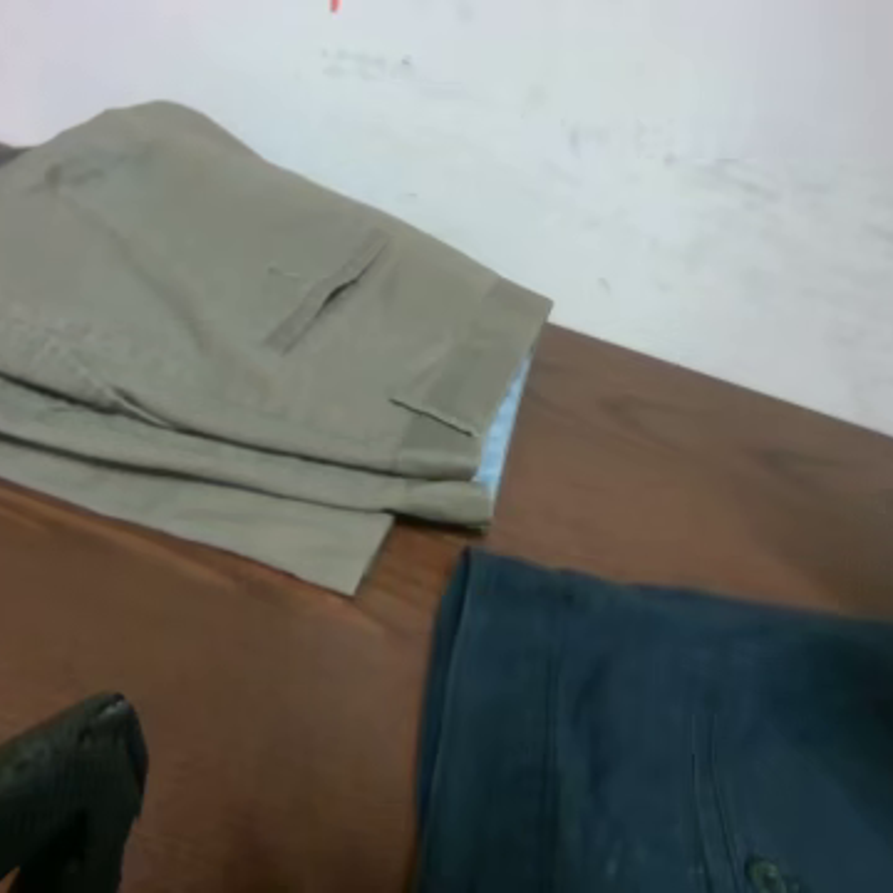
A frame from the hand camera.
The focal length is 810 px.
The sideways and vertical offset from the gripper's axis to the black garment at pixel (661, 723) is 2.1 inches right and 6.5 inches down.
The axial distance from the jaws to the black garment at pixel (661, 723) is 6.5 inches.
